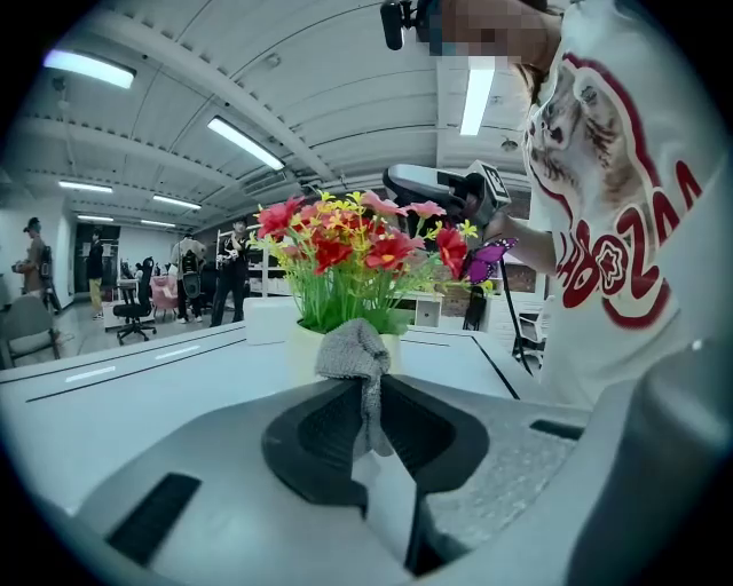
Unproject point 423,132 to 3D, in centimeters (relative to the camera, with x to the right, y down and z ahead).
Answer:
(70.2, -203.7, 171.4)

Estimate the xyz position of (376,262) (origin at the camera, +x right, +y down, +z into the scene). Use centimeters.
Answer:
(0.5, -1.9, 11.8)

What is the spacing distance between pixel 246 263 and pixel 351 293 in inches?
107.88

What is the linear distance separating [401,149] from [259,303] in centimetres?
300.9

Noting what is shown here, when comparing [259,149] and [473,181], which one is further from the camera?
[259,149]

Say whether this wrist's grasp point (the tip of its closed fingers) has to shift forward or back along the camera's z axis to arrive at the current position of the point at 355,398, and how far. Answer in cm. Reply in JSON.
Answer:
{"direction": "back", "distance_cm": 3.2}

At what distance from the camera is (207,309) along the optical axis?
127.94 inches

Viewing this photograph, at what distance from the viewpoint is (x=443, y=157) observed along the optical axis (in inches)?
81.90

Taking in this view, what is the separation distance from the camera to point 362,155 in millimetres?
2419

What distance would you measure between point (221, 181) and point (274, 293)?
104.73 inches

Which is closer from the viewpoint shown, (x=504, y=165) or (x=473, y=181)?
(x=473, y=181)

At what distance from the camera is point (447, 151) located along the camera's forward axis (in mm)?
2089

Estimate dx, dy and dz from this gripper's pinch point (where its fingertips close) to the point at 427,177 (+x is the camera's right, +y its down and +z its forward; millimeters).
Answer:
(62, -186, 68)

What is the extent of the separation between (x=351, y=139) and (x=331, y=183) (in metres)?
0.896

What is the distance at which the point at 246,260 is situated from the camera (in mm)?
2190

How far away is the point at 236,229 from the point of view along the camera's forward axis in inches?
78.09

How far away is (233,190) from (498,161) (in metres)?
5.318

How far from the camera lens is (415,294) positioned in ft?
7.424

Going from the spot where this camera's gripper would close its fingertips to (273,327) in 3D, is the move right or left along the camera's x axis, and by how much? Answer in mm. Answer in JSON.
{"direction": "left", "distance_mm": 176}

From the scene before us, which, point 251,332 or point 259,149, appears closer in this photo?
point 251,332

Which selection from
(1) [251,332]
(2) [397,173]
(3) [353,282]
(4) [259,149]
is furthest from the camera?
(4) [259,149]

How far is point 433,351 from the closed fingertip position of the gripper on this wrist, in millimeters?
226

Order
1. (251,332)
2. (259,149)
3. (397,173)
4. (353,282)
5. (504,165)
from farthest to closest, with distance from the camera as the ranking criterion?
(504,165), (259,149), (251,332), (397,173), (353,282)

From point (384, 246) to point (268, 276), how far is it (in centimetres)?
354.8

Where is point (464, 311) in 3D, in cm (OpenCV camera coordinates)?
(158.2, 37.1, 263.5)

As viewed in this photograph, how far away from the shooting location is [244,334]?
30.6cm

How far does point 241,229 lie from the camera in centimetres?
199.6
